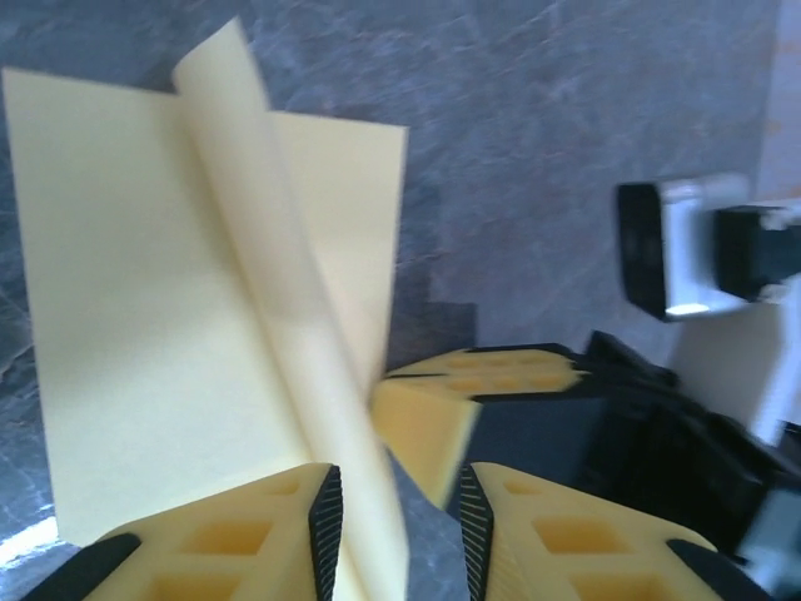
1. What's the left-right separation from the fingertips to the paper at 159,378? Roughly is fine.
Left 2 inches.
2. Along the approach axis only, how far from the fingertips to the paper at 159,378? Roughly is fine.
Around 1 inch.
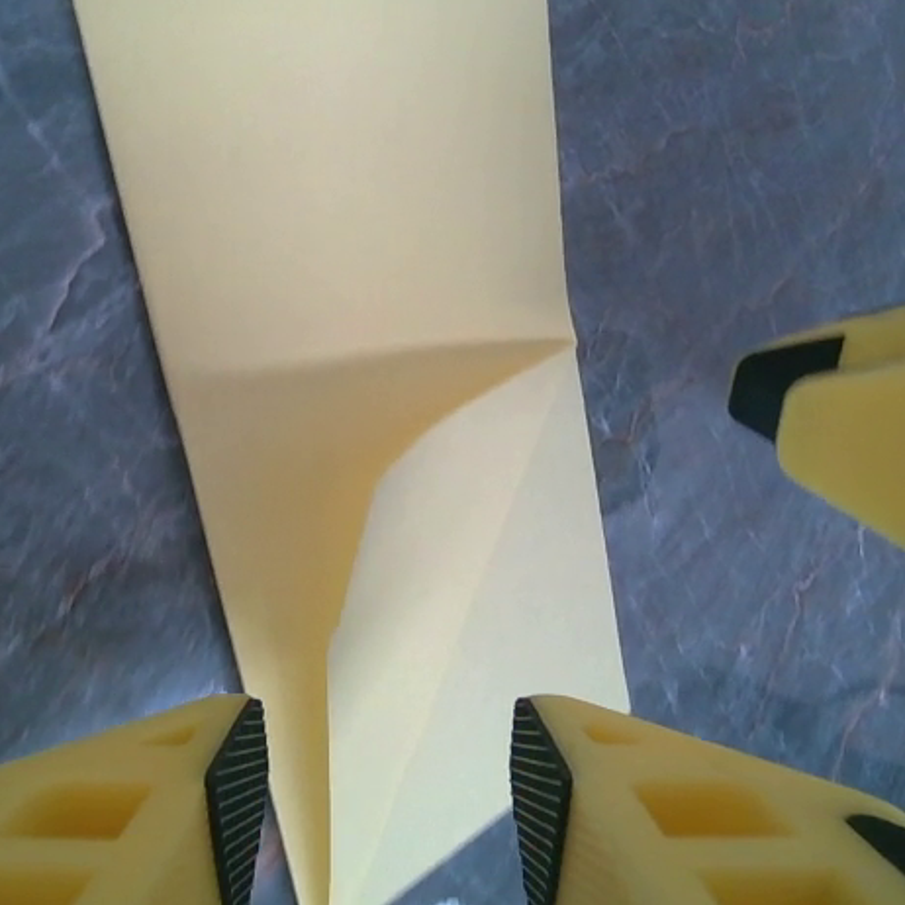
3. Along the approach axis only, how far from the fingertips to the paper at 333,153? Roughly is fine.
Around 3 inches.
